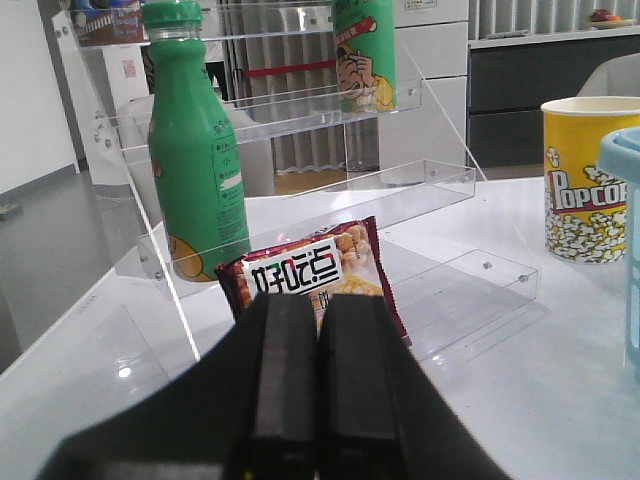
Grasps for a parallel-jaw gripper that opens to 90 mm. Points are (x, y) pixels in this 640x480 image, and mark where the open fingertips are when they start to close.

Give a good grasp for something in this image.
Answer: [[517, 293], [546, 286]]

